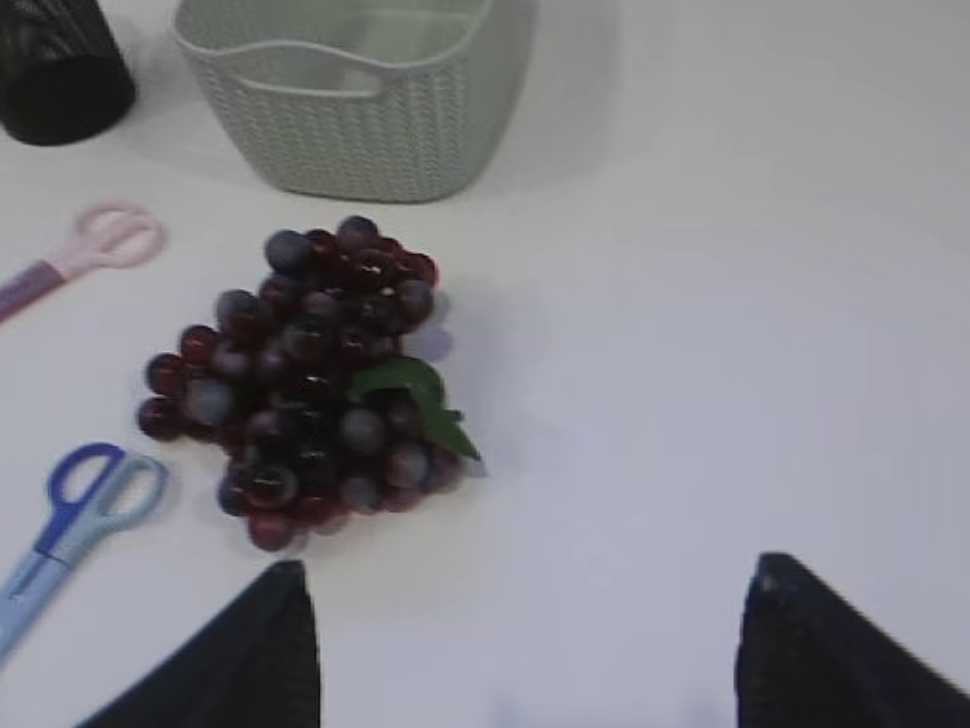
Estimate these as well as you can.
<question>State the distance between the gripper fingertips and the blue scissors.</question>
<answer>318 mm</answer>
